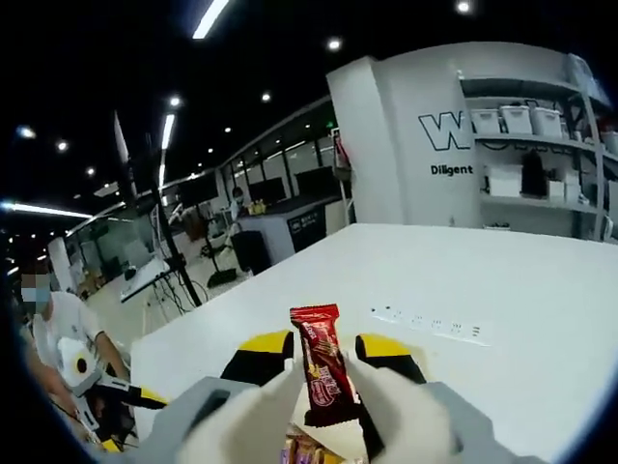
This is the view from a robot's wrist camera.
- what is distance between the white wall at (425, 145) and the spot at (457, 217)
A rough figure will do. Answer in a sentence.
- The distance separating the white wall at (425, 145) and the spot at (457, 217) is roughly 0.9 m.
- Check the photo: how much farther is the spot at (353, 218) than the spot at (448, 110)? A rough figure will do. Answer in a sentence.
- The depth of the spot at (353, 218) minus the depth of the spot at (448, 110) comes out to 1.2 m.
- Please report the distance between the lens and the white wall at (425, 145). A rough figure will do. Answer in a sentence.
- The estimated depth of the white wall at (425, 145) from the camera is 2.0 m.
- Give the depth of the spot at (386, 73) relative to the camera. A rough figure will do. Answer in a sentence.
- From the viewpoint of this photo, the spot at (386, 73) is 1.8 m away.
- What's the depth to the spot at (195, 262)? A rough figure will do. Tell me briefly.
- The spot at (195, 262) sits 3.9 m from the camera.
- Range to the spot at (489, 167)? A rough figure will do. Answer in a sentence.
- From the viewpoint of this photo, the spot at (489, 167) is 1.4 m away.
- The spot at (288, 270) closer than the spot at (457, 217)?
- yes
